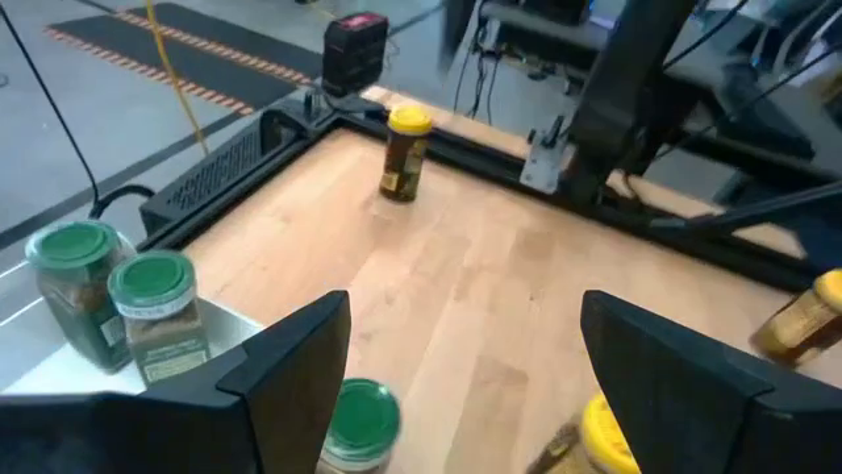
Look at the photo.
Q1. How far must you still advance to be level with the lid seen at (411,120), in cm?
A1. I'd say 40.0 centimeters.

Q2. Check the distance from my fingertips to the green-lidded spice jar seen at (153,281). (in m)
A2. 0.215 meters.

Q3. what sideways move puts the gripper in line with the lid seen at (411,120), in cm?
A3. Roughly 2.7 centimeters left.

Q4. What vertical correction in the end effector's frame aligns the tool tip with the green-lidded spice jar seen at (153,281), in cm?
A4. The gripper should go 5.0 centimeters down.

